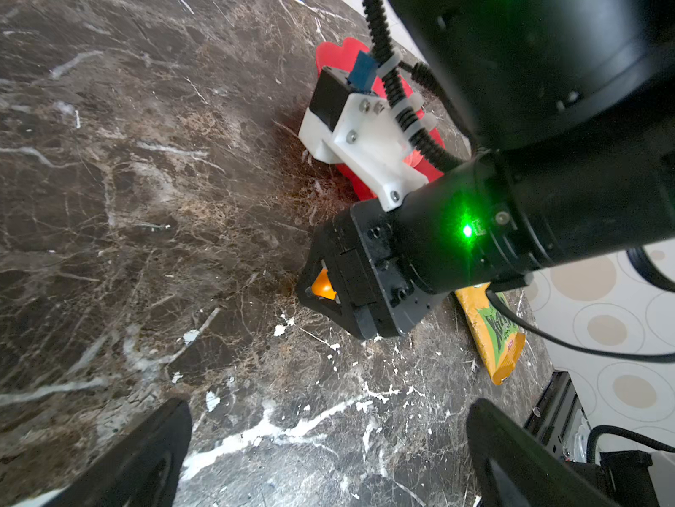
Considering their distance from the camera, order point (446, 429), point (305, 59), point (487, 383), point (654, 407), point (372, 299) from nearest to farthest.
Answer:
point (372, 299)
point (446, 429)
point (305, 59)
point (487, 383)
point (654, 407)

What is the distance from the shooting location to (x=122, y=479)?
64mm

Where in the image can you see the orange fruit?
[321,285]

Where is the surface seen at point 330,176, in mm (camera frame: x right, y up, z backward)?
(-9, 81, -320)

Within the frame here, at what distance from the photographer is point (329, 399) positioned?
228 millimetres

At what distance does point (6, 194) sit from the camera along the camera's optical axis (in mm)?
140

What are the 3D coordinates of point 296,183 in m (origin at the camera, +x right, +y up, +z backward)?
(-0.041, 0.065, -0.281)

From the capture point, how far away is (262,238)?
0.768 feet

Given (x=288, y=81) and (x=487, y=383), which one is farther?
(x=487, y=383)

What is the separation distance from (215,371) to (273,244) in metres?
0.100

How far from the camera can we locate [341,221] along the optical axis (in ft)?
0.471

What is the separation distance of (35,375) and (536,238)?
0.743 ft

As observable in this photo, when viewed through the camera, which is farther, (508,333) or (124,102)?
(508,333)

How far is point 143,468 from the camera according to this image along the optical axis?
71mm

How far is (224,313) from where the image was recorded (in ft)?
0.637

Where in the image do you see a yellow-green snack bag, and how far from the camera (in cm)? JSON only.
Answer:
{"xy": [492, 334], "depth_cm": 40.6}

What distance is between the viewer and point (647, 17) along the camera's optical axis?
0.227ft

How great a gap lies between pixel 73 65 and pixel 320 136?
0.556 ft

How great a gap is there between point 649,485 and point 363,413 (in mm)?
328
